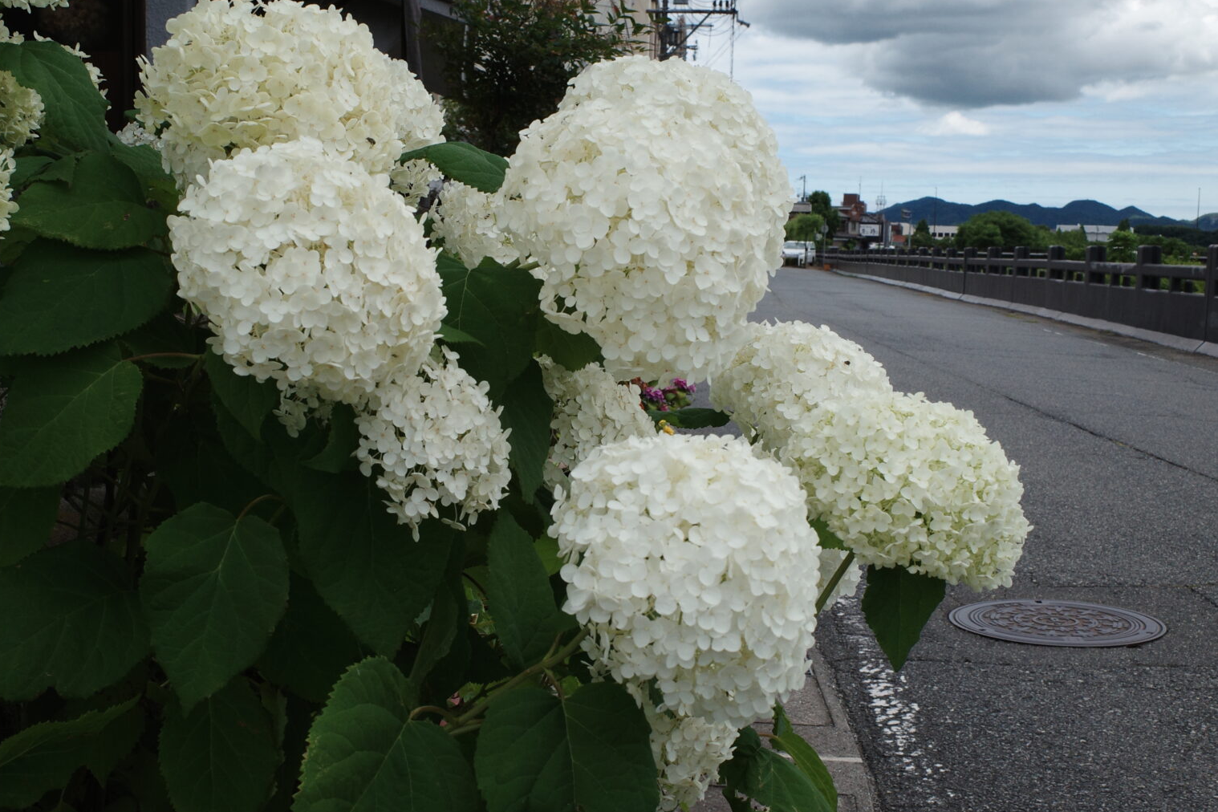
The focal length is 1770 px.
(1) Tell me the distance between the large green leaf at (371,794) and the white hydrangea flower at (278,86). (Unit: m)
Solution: 0.461 m
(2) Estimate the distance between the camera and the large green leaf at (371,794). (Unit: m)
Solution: 1.049 m
